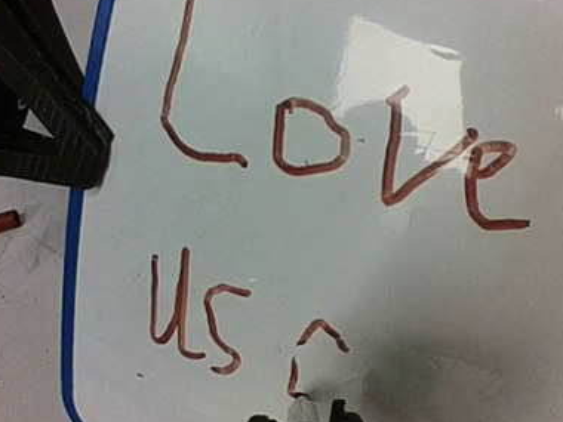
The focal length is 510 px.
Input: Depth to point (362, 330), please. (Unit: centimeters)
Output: 12.7 cm.
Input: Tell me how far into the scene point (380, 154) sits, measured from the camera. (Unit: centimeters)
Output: 11.6 cm.
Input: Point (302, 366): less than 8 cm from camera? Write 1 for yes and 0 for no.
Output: 0
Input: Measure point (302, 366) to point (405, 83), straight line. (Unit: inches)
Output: 3.1 in.
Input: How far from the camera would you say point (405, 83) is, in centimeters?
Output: 11.0 cm.
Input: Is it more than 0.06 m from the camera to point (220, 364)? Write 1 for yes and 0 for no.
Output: 1
